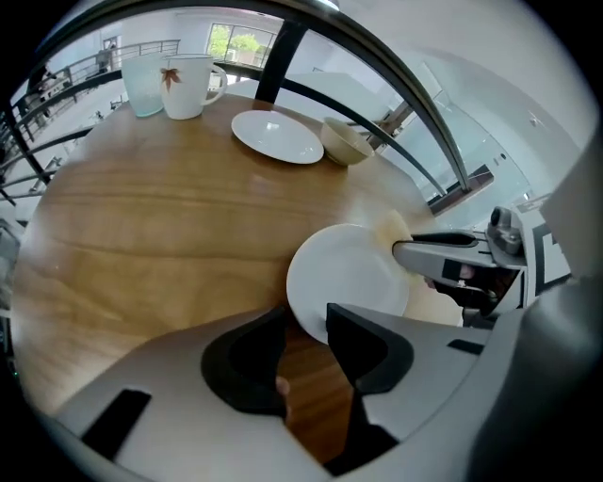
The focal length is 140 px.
Q1. what's the real distance the spot at pixel (x=193, y=184) to the spot at pixel (x=248, y=281)
[inches]
A1. 4.2

Q2. Can you tell how far the spot at pixel (x=193, y=184) is from the camera (inches)?
A2. 4.5

Q3. How far apart are the spot at pixel (x=303, y=194) and the spot at pixel (x=370, y=257) in real space, point to point (inches)?
A3. 4.2

Q4. Which is further off, the spot at pixel (x=370, y=257) or the spot at pixel (x=303, y=194)?
A4. spot at pixel (x=303, y=194)

Q5. Tell me: the spot at pixel (x=282, y=258) or the spot at pixel (x=300, y=166), which is nearer the camera?
A5. spot at pixel (x=282, y=258)

Q6. What distance is the spot at pixel (x=248, y=281) from the camera at (inches)?
A6. 4.1

Q7. Less than 200 in from the camera: is that where the spot at pixel (x=415, y=138) is? Reply YES or NO.
A7. YES

